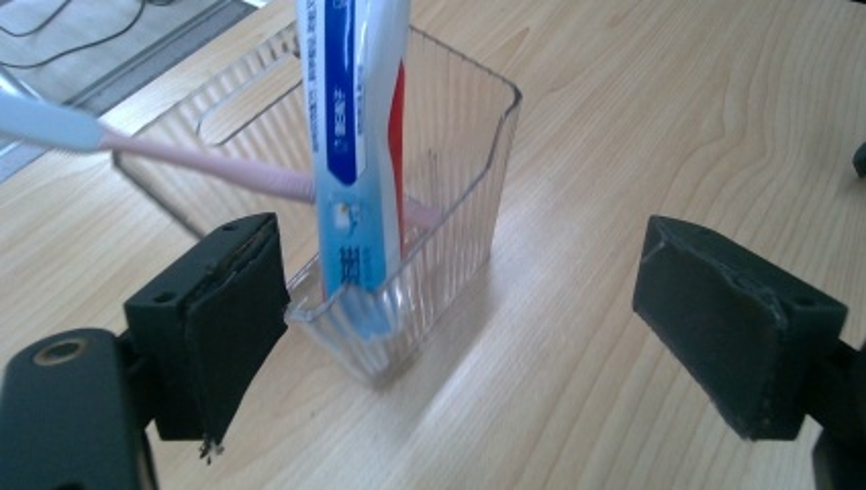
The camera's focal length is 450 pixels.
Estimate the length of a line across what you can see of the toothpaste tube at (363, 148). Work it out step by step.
True span ~ 3.2 cm
Opposite edges: (313, 148), (401, 148)
Apparent span = 401 - 313 = 88 px
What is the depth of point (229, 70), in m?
0.164
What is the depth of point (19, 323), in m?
0.240
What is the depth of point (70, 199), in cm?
28.5
